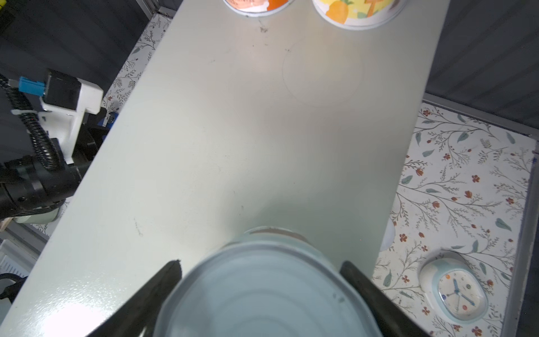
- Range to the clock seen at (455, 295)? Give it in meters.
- I'd say 0.368m.
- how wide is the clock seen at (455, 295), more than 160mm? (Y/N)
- N.
